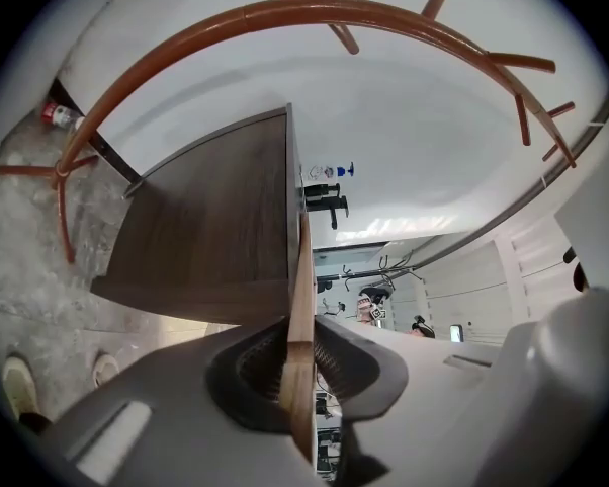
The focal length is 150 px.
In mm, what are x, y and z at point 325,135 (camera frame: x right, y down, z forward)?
(66, -345, 425)

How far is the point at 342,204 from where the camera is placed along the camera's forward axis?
65.9 cm

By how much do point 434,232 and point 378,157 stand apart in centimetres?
118.3

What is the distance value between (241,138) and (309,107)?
215 millimetres

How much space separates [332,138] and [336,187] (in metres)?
0.186

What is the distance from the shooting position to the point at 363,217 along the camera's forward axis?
0.901 metres

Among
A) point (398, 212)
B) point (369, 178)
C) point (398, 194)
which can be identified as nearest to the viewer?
point (369, 178)

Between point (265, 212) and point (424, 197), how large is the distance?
942 millimetres

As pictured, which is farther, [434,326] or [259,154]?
[434,326]

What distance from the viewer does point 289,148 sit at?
227mm

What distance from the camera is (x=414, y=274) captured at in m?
2.587

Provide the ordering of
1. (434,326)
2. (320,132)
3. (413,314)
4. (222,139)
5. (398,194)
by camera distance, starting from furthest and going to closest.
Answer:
(413,314)
(434,326)
(398,194)
(320,132)
(222,139)

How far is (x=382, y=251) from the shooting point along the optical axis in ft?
7.332

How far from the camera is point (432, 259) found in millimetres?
2050

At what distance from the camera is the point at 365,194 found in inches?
27.83

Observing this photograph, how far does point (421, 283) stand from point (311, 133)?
3.304 m

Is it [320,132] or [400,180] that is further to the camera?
[400,180]

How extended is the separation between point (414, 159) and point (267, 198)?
64.6 centimetres

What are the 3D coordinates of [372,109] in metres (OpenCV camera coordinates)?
(0.200, -0.391, 0.342)

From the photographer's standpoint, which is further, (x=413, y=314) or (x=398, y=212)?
(x=413, y=314)

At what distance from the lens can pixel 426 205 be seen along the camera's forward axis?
0.793m

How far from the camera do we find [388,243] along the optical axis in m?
1.948

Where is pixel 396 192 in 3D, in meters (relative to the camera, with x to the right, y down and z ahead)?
(0.467, -0.259, 0.694)
